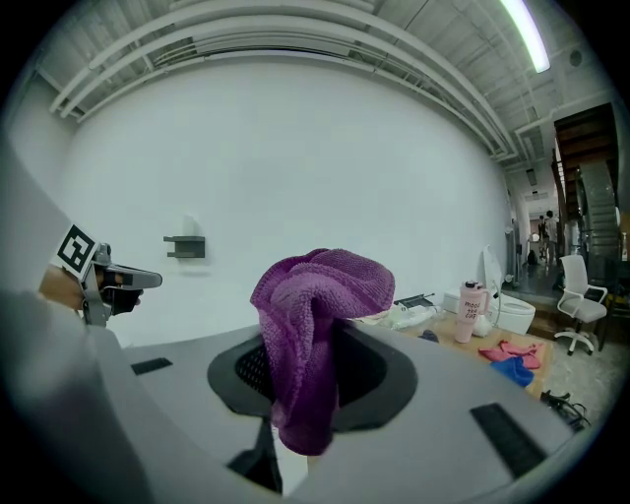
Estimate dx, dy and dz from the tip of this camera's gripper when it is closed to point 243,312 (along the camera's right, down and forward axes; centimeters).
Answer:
(-32.3, 23.3, 50.0)

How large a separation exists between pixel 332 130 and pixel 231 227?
743 millimetres

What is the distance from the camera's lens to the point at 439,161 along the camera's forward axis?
36.26 inches

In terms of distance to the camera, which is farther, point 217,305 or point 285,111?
point 285,111

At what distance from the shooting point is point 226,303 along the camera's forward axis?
0.589 metres

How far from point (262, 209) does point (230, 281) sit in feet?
1.140

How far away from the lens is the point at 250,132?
1.978 ft

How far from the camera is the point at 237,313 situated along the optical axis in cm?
60.0

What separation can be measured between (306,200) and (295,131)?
39.5 centimetres

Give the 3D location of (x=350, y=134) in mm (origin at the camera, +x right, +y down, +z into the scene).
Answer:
(200, -672, 732)

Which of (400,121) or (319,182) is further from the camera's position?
(400,121)

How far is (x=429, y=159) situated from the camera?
0.888m

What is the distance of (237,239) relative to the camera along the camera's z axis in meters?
0.604

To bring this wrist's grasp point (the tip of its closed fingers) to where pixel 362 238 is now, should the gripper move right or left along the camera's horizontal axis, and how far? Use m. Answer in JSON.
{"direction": "right", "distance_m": 0.242}

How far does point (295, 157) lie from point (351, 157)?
1.014ft

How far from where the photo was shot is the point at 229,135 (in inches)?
22.77

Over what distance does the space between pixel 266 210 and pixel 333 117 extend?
2.258 feet

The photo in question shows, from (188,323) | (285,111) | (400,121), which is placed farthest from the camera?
(400,121)

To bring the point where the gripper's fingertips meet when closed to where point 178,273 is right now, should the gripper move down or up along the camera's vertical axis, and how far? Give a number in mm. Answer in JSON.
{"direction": "down", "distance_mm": 55}

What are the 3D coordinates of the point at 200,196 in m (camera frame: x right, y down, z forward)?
(-0.529, -0.242, 0.557)

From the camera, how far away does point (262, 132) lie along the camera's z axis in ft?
2.026

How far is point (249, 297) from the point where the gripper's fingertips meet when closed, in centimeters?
60.8

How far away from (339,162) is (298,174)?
9.03 inches

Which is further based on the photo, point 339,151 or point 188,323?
point 339,151

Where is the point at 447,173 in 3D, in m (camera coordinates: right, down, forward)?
(1.104, -0.641, 0.937)

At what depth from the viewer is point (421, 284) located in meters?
0.840

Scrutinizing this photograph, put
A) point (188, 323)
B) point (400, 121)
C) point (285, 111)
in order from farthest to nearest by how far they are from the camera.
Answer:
point (400, 121) → point (285, 111) → point (188, 323)
